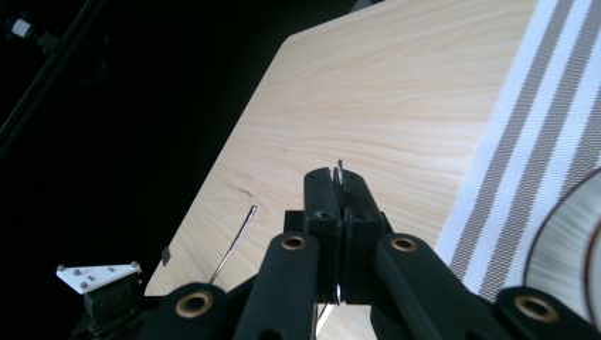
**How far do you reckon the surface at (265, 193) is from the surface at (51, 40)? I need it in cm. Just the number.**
86.8

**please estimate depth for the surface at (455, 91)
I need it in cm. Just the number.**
28.2

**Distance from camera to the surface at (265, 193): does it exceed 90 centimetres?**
no

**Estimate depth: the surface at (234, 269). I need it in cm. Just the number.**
40.1

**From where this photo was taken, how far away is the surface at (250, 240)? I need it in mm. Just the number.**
408

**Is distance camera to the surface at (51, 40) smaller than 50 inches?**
yes

